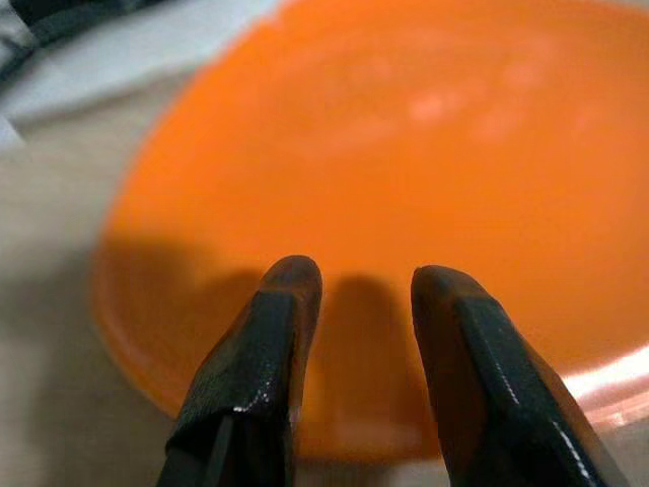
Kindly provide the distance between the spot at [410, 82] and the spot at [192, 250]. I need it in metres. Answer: My estimate is 0.117 metres.
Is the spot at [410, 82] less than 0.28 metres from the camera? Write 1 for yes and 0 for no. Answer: 1
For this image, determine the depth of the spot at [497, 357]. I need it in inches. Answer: I'd estimate 2.5 inches.
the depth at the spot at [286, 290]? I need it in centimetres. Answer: Roughly 7.6 centimetres from the viewpoint.
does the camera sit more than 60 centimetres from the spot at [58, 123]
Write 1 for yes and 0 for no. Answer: 0
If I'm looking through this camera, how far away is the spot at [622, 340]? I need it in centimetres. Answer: I'd say 9.6 centimetres.
